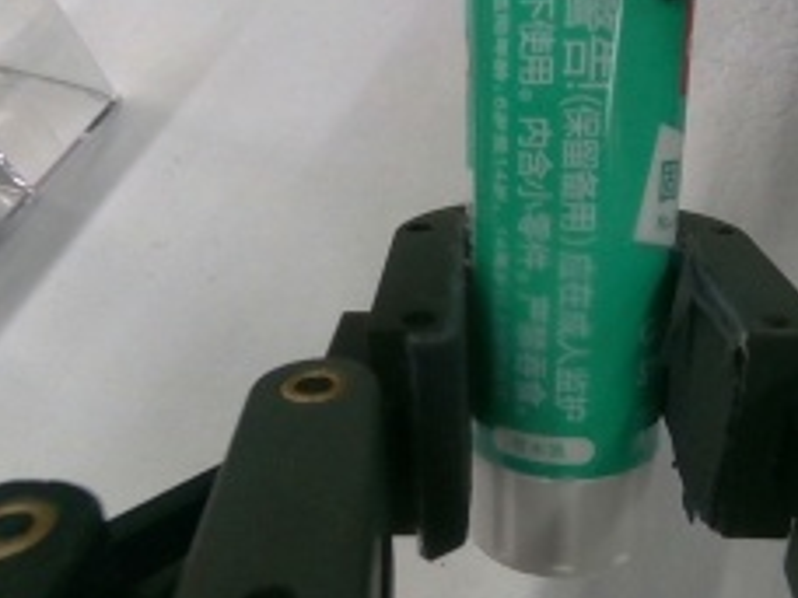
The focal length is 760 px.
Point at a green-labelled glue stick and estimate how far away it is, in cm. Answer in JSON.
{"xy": [575, 26], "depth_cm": 7.8}
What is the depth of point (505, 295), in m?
0.088
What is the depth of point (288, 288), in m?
0.187
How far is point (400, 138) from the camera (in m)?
0.212
